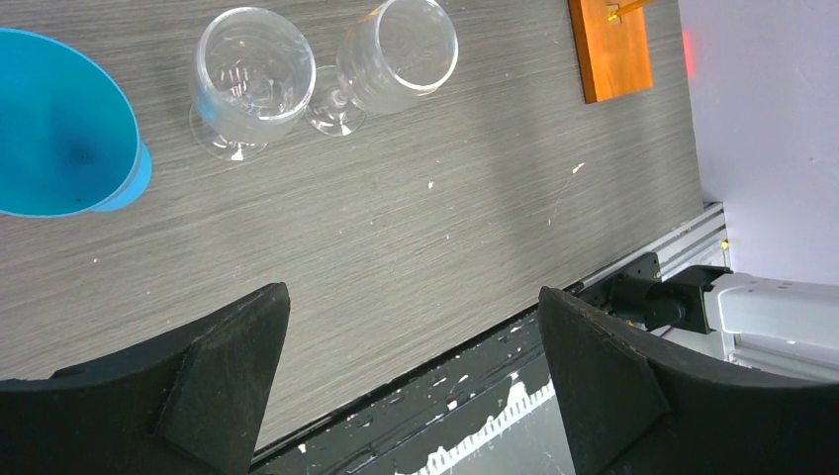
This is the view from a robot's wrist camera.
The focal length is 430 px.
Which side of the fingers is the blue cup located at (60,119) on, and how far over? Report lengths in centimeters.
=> left 21.9 centimeters
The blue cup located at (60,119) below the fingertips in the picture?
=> no
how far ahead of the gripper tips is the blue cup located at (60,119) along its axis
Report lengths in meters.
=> ~0.145 meters
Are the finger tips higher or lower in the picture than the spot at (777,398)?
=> higher
